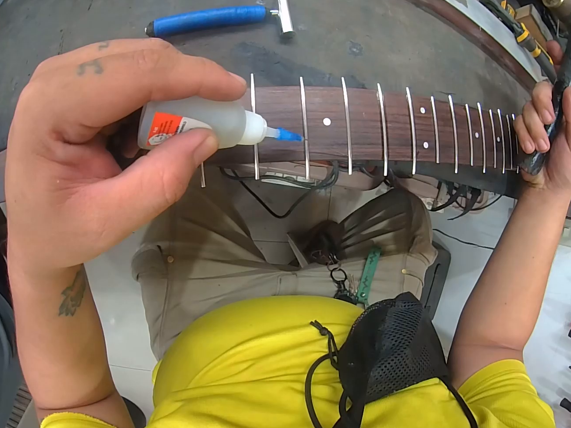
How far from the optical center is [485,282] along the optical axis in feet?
0.871

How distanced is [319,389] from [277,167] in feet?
1.397

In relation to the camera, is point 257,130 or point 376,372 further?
point 376,372

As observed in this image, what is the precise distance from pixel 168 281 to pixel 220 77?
0.324 metres

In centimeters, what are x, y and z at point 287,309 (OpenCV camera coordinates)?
(0.2, 11.6, 31.5)

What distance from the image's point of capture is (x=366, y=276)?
1.440 ft

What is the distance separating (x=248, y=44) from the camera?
6.71 inches

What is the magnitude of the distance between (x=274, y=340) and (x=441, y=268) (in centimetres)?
83.3

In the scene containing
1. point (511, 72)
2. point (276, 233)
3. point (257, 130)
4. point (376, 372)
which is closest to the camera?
point (257, 130)

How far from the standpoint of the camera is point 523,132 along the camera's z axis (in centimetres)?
18.1

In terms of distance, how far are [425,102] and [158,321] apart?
43.3 cm

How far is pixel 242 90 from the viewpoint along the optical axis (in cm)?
11.0

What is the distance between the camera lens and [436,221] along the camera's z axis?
829mm

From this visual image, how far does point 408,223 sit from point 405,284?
12.4 centimetres

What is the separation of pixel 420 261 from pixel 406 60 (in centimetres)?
40.1

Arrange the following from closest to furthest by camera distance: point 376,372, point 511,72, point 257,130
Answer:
point 257,130, point 376,372, point 511,72

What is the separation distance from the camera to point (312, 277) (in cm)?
43.7

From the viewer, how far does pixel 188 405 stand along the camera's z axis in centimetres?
18.4

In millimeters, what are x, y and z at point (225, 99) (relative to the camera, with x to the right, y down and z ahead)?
(-26, -50, 108)

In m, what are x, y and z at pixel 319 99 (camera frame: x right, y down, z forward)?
(0.022, -0.076, 0.167)

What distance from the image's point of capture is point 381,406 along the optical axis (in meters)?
0.167

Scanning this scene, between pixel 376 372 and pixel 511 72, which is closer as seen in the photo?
pixel 376 372
